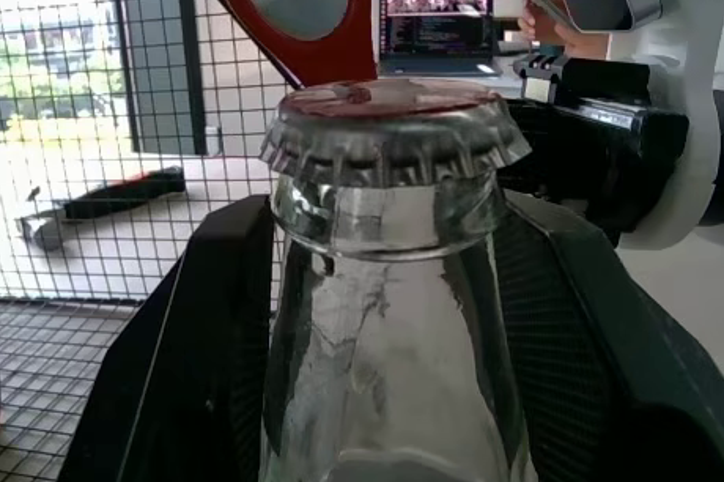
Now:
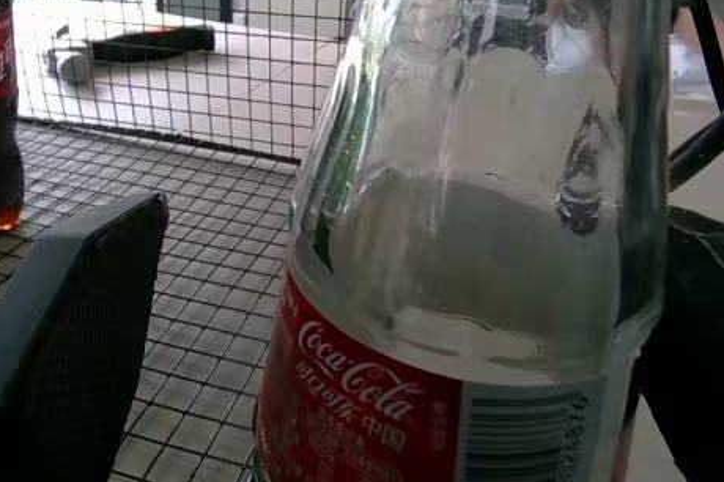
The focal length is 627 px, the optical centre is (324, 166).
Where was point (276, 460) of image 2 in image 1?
out of view
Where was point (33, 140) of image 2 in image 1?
[9, 324]
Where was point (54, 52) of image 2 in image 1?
[27, 220]
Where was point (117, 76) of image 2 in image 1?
[88, 234]
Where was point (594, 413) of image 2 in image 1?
out of view
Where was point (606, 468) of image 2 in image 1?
out of view
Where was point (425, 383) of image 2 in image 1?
out of view
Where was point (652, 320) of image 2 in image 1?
out of view
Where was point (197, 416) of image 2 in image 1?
out of view
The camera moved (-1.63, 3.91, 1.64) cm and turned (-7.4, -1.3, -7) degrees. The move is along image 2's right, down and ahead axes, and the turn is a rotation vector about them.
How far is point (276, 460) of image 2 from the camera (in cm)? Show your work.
Same point in image 1: out of view, so can't triangulate
Depth ≈ 7.8 cm
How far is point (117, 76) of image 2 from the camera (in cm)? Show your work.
Same point in image 1: (88, 234)
Lens distortion: small
With the camera's turn undone = (88, 234) rotated by (7.4, 1.3, 7) degrees = (103, 125)
Parallax in y = 125 - 76 = 49 px
Pixels from centre = 125 - 166 = -41 px
Depth = (focal length * move down - pixels from centre * move ahead) / parallax = (627 * 3.91 - (-41) * 1.64) / 49 = (2451.57 - (-67.24)) / 49 = 2518.81 / 49 = 51.4 cm
